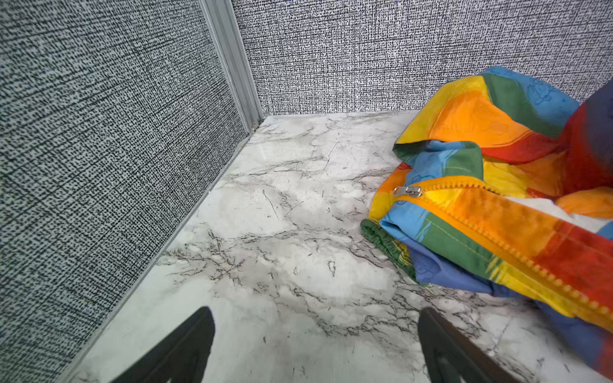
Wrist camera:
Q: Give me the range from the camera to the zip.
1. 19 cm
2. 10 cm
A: 1
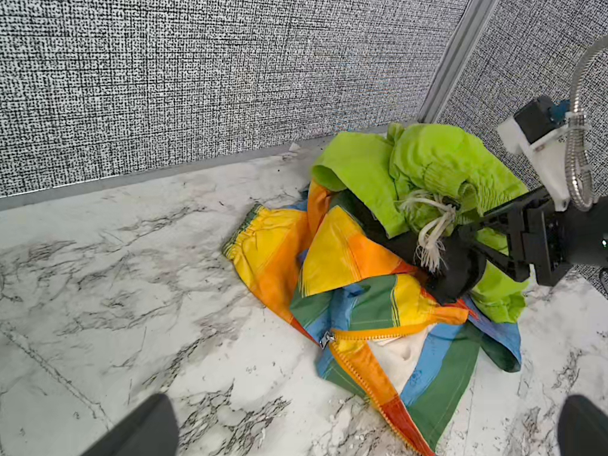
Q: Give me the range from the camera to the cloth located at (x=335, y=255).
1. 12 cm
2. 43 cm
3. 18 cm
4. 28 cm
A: 2
